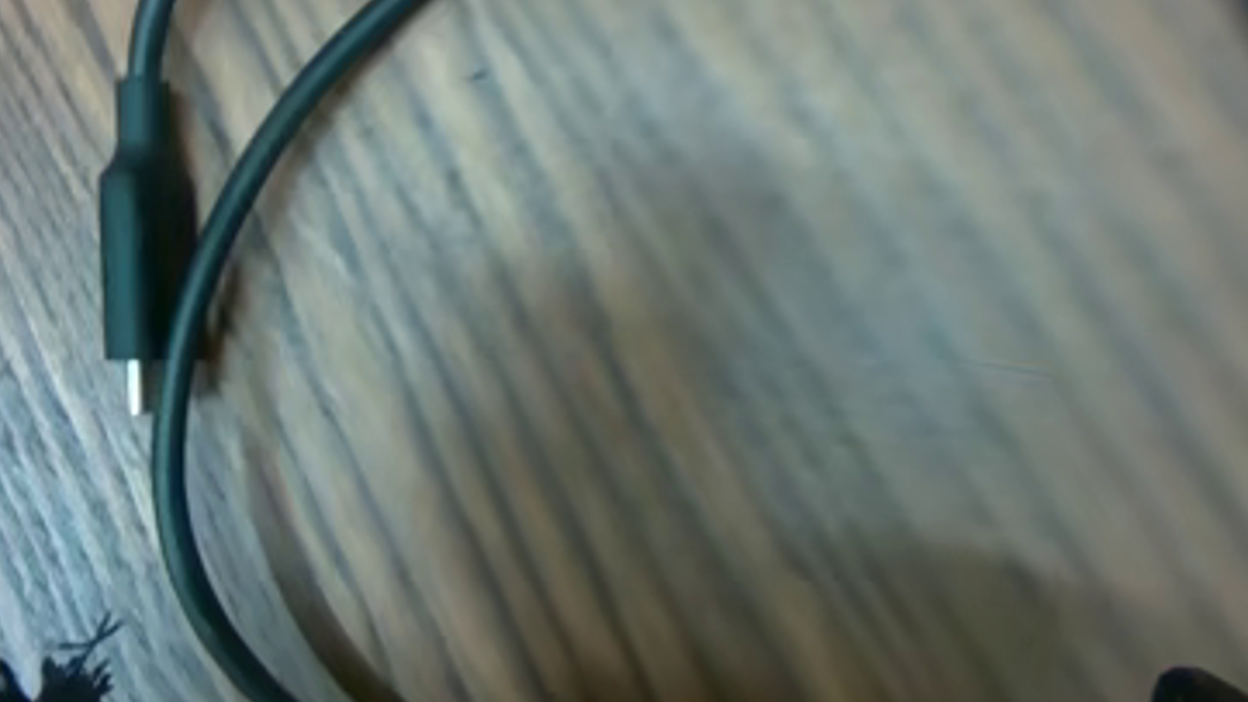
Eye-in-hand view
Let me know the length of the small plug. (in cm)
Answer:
Looks like 3.9 cm.
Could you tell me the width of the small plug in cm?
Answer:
Maybe 1.1 cm.
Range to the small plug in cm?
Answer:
About 13.8 cm.
